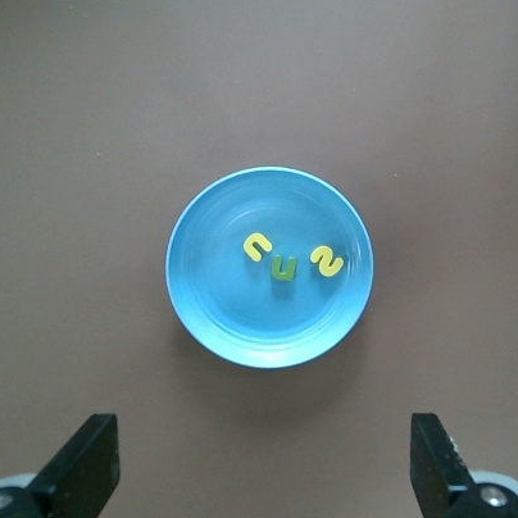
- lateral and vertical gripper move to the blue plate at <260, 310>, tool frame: 2.7 cm left; 4.2 cm down
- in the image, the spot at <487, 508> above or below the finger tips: below
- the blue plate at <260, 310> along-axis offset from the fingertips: 33.2 cm
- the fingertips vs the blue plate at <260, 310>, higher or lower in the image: lower
